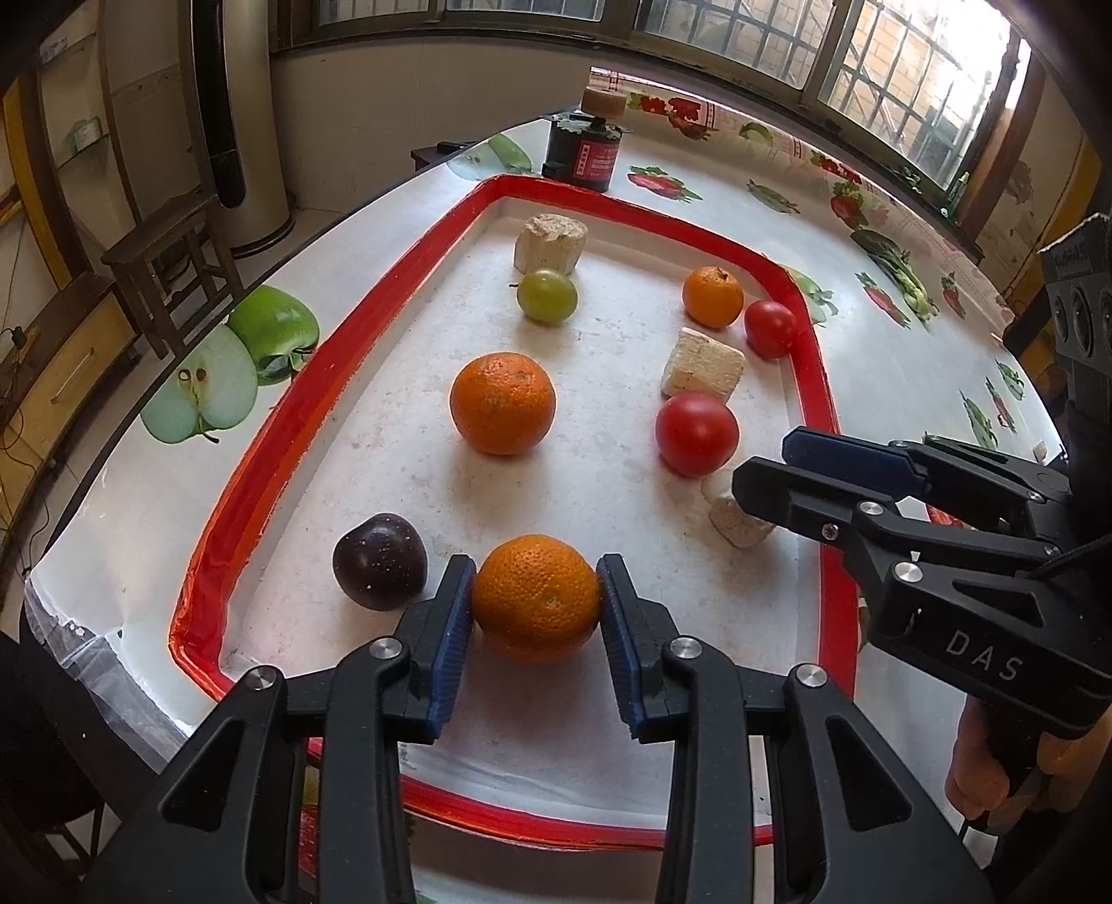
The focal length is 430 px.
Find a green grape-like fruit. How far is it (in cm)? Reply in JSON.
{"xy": [546, 295], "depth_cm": 18.1}
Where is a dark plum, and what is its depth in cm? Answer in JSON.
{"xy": [379, 562], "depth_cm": 10.6}
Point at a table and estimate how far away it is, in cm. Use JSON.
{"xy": [896, 389], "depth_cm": 23.2}
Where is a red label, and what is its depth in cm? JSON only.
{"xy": [582, 154], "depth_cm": 26.8}
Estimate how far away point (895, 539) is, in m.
0.071
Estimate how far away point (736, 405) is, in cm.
18.8
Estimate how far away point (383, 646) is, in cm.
7.7
